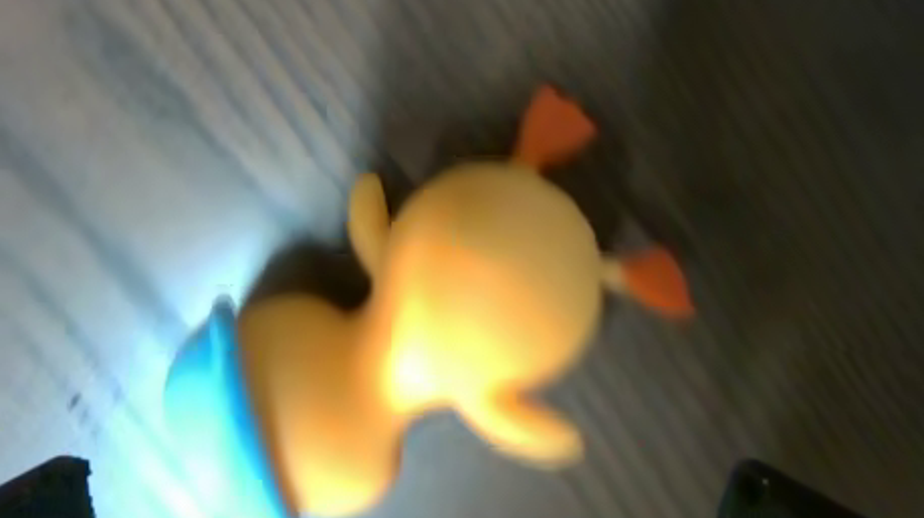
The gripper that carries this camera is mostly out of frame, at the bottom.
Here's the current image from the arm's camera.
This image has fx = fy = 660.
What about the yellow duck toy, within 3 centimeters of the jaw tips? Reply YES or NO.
NO
